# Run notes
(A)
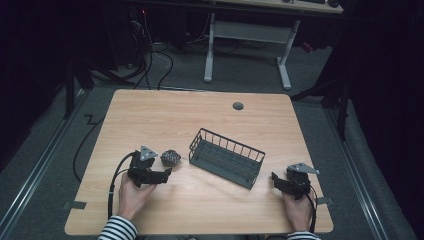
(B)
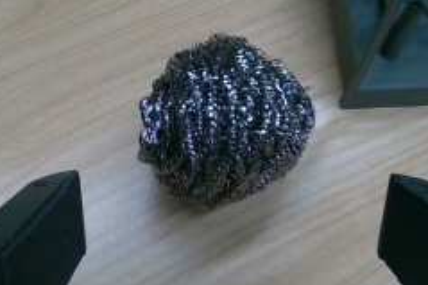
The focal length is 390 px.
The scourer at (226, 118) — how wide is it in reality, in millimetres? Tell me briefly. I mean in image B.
The real width of the scourer at (226, 118) is roughly 60mm.
